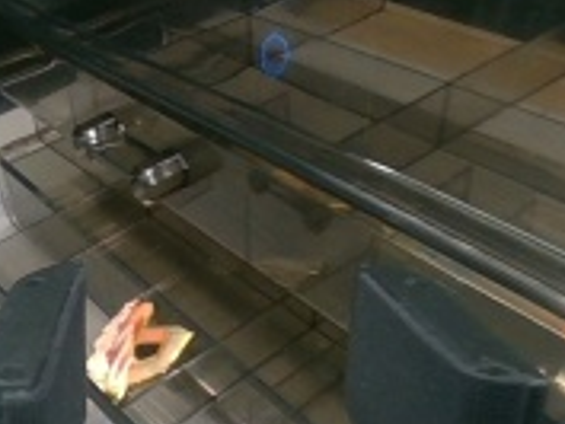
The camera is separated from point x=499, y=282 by 3.6 inches.
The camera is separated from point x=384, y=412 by 3.6 inches.
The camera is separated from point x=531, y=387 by 2.9 inches.
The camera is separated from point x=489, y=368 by 2.9 inches.
